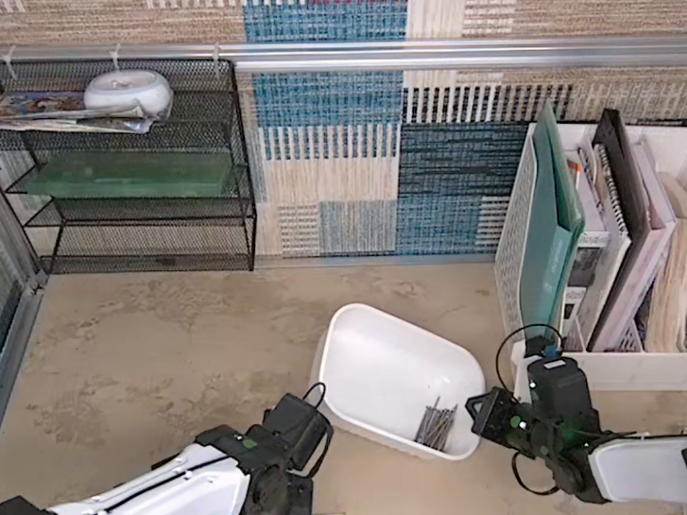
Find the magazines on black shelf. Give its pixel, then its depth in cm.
(130, 104), 80.3 cm
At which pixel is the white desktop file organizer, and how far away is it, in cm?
(631, 259), 86.9 cm
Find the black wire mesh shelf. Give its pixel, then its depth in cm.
(106, 166), 108.9 cm
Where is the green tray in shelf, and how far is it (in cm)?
(136, 177), 96.3 cm
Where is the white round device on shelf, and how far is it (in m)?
(117, 90), 0.911 m
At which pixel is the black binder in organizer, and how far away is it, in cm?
(610, 139), 94.3 cm
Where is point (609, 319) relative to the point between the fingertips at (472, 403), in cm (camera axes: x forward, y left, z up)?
-4.9, -17.5, 11.6
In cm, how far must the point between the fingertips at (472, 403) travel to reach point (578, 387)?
23.6
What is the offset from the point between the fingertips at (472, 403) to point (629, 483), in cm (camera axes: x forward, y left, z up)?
-31.9, -9.5, -4.4
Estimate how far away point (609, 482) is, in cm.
71.2
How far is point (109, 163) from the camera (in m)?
1.088
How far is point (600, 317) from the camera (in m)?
0.959
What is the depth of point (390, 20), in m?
0.941
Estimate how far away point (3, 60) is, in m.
0.926
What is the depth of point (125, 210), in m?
1.176
